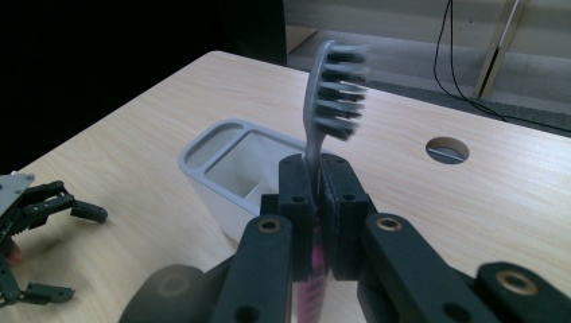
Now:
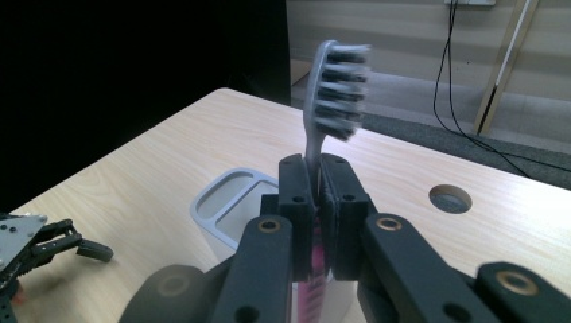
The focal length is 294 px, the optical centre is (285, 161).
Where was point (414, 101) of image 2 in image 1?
[414, 66]
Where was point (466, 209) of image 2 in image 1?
[463, 159]
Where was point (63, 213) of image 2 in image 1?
[55, 178]
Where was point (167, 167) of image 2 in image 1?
[159, 130]
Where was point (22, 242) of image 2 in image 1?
[10, 199]
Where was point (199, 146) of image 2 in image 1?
[192, 108]
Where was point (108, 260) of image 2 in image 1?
[103, 221]
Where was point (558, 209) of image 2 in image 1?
[557, 156]
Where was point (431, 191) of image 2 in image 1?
[428, 144]
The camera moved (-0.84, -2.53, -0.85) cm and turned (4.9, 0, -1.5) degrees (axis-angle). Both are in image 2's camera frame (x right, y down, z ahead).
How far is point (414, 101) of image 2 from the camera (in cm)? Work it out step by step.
Match in image 1: (414, 66)
Lens distortion: small
Without the rotation = (414, 66) rotated by (-4.9, 0, 1.5) degrees = (413, 96)
Shift in y = 96 - 101 = -5 px, too small to triangulate
Estimated depth ≈ 157.8 cm
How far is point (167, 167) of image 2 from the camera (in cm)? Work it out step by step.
Match in image 1: (159, 130)
Lens distortion: small
Without the rotation = (159, 130) rotated by (-4.9, 0, 1.5) degrees = (160, 152)
Shift in y = 152 - 167 = -15 px
Pixels from centre = 152 - 161 = -9 px
Depth = (focal length * move down - pixels from centre * move ahead) / shift = (294 * (-2.53) - (-9) * (-0.85)) / (-15) = (-743.82 - 7.65) / (-15) = -751.47 / (-15) = 50.1 cm
